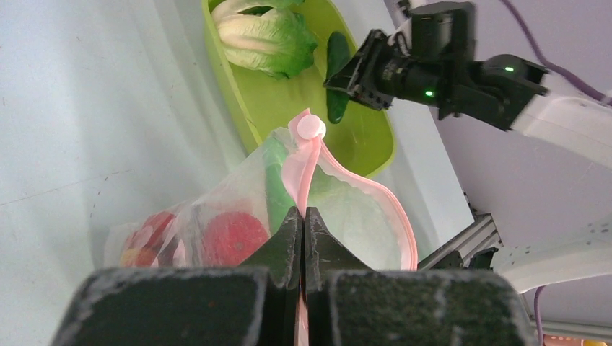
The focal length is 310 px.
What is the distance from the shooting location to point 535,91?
0.32m

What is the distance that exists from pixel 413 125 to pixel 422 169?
0.365 ft

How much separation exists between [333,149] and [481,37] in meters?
0.50

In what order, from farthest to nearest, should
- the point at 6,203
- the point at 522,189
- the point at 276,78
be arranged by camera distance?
the point at 522,189 > the point at 276,78 > the point at 6,203

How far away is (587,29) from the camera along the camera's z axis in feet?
1.99

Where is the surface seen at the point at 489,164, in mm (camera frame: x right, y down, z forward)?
(472, -23, 803)

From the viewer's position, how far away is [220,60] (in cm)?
41.3

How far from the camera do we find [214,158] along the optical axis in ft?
1.48

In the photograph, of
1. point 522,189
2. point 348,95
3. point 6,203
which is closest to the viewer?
point 6,203

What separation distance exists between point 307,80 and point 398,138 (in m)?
0.25

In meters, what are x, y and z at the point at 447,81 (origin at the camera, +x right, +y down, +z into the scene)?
(0.168, -0.111, 0.372)

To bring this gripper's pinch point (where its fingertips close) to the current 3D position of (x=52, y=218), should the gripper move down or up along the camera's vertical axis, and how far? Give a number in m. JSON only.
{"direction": "down", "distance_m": 0.030}

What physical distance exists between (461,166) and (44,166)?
88.7cm

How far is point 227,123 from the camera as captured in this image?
1.566 feet

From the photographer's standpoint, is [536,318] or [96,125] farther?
[536,318]

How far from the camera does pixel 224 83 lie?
43.6 cm

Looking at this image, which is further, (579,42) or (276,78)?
(579,42)

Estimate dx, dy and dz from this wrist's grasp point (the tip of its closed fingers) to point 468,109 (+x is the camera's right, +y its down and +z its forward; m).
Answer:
(0.189, -0.093, 0.212)

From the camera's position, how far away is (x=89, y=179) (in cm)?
35.9

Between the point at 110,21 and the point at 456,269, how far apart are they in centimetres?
77.2

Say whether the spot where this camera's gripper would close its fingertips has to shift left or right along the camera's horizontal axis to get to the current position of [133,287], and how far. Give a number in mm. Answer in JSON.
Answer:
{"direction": "left", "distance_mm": 17}

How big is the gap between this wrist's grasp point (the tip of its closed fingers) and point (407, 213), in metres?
0.55

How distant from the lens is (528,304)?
782 millimetres

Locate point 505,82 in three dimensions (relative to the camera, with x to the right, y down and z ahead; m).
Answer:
(0.213, -0.098, 0.332)

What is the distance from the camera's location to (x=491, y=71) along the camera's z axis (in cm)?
33.9

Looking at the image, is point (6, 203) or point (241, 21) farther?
point (241, 21)

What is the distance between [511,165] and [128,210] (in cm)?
82.3
